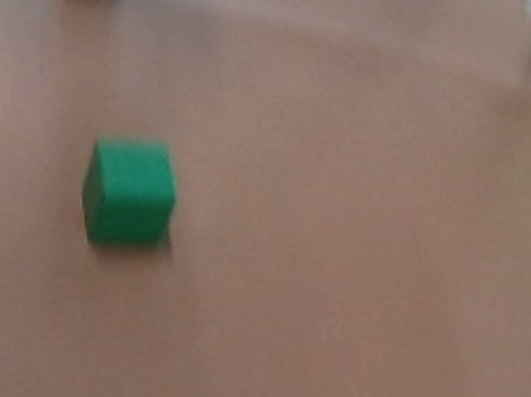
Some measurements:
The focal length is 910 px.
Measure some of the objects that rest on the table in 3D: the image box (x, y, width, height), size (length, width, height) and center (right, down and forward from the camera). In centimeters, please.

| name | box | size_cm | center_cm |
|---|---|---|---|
| green cube | [82, 139, 94, 108] | [5.2, 5.0, 5.1] | [-9.4, -0.2, 60.6] |

